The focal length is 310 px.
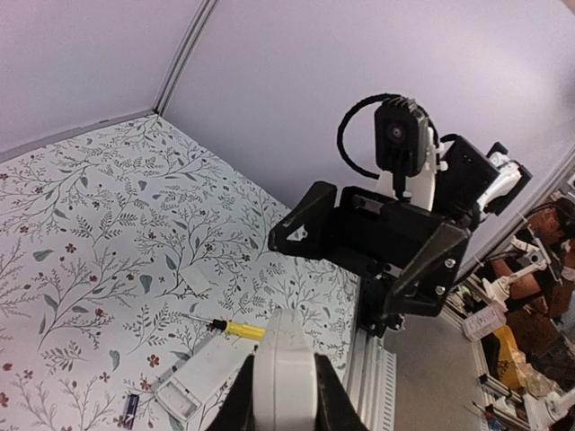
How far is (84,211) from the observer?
425mm

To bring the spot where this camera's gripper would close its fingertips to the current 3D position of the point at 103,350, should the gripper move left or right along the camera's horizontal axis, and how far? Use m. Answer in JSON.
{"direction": "left", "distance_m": 0.218}

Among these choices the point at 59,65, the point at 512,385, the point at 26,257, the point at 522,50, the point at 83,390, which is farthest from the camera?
the point at 512,385

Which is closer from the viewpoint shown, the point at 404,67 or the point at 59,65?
the point at 59,65

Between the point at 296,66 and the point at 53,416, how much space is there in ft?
2.635

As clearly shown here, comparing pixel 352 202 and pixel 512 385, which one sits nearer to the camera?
pixel 352 202

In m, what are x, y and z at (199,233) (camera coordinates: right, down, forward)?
(-0.158, 0.040, 0.547)

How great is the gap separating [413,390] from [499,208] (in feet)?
1.308

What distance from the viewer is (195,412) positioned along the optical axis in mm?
303

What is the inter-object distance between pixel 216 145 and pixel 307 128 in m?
0.270

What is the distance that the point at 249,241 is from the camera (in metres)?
0.611

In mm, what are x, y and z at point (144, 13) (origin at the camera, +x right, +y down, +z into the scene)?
(-306, -432, 522)

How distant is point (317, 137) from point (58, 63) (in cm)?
61.2

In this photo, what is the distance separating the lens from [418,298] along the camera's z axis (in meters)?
0.188

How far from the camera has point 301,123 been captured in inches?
29.76

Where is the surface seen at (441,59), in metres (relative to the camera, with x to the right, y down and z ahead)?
(0.367, -0.357, 0.594)

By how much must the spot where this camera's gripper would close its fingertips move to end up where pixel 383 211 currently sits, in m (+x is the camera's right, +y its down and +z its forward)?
(0.074, -0.052, 0.132)

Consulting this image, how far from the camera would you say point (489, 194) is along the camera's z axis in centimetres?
36.6

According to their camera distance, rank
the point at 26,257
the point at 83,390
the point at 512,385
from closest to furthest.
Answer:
the point at 83,390, the point at 26,257, the point at 512,385

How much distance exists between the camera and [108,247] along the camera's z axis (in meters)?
0.410

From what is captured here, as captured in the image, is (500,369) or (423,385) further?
(500,369)

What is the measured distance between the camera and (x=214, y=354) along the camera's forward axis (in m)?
0.367

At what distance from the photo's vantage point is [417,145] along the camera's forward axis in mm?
190

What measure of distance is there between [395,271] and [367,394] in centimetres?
35.6

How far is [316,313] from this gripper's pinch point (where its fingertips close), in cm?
49.1

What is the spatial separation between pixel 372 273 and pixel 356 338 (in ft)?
1.280

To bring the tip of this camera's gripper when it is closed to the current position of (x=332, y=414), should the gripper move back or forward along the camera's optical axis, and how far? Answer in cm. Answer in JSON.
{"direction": "back", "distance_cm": 3.3}
